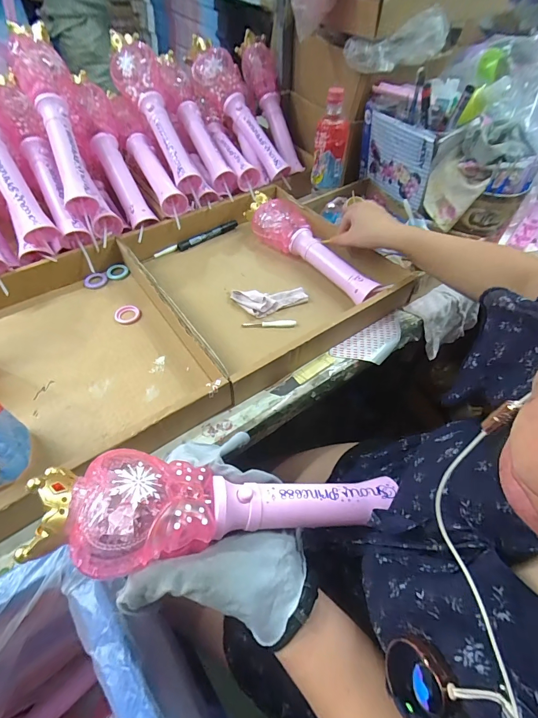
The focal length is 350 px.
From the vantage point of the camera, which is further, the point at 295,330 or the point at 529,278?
the point at 295,330

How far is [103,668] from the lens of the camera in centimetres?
27.7

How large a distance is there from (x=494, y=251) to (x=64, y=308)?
2.069ft

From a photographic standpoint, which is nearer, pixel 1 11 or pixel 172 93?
pixel 172 93

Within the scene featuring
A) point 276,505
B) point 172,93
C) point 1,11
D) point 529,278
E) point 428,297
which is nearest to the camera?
point 276,505

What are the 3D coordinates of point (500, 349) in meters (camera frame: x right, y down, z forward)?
(0.185, -0.007, 0.276)

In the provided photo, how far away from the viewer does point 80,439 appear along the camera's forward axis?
42.3 centimetres

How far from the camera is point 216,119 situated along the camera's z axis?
29.25 inches

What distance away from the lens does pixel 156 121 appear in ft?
2.062

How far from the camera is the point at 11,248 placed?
59.9 centimetres

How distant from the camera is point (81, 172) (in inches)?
21.46

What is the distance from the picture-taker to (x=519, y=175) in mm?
578

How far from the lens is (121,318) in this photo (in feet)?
1.781

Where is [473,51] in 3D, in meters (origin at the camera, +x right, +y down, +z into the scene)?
(0.425, -0.639, 0.720)

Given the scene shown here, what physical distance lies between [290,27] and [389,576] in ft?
2.830

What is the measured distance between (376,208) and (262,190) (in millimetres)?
263

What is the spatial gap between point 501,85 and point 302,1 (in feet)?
1.098

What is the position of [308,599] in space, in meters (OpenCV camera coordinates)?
(0.031, 0.187, 0.270)

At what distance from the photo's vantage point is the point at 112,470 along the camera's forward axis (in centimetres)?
25.9

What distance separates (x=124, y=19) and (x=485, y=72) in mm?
1421

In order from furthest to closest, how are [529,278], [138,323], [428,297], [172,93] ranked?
[172,93]
[428,297]
[138,323]
[529,278]

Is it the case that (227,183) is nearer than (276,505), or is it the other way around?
(276,505)

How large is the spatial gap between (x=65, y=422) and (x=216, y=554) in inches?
11.14
